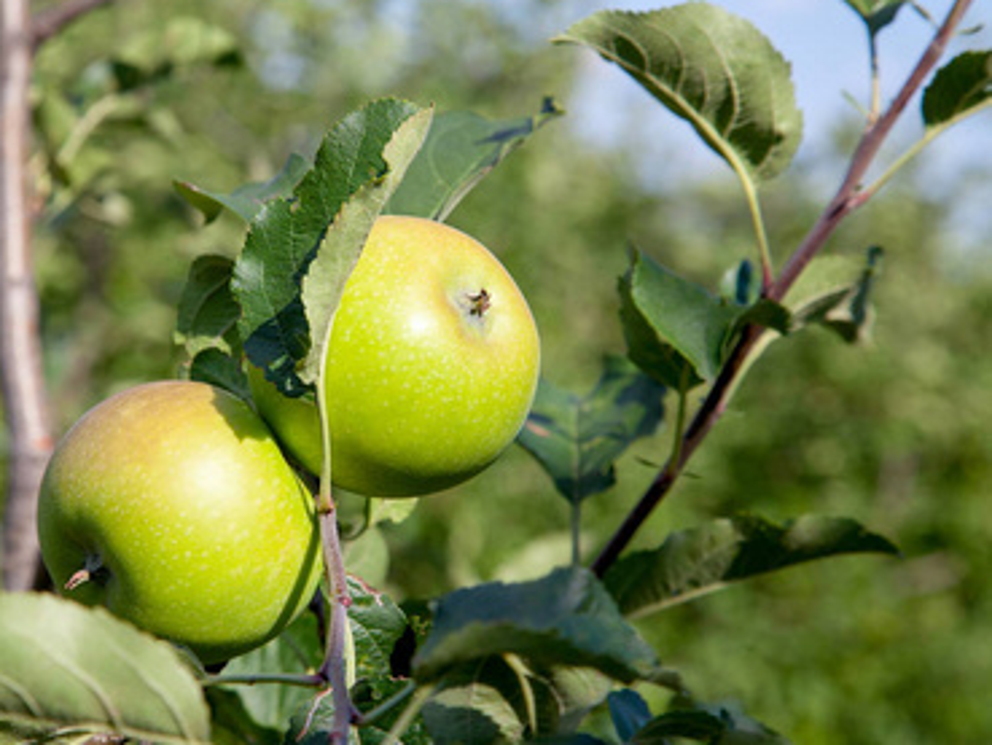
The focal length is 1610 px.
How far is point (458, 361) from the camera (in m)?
0.381
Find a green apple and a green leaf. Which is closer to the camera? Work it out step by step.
Green apple: pixel (415, 367), depth ≈ 37.6 cm
Green leaf: pixel (44, 671), depth ≈ 32.8 cm
Comparison: 32.8 < 37.6
Answer: green leaf
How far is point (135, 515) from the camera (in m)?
0.373
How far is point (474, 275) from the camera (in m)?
0.391
